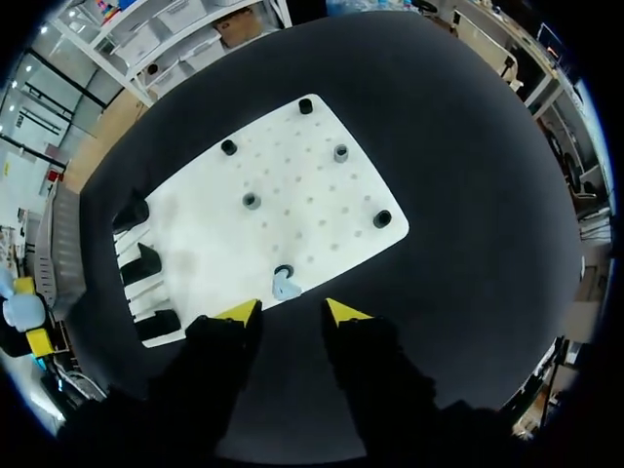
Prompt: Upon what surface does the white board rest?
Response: On a dark tabletop

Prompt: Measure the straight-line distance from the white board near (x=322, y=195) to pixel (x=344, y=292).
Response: 7.6 cm

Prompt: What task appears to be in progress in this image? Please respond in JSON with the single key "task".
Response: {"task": "handling small pieces on a white board with holes using a gripper"}

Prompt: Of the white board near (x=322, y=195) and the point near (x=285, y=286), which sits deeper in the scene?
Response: The white board

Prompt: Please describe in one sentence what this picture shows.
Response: A wide-angle view from a gripper with yellow-tipped fingers shows a white board with holes and several black and grey cylindrical pieces on a dark table, with shelves and other equipment in the background.

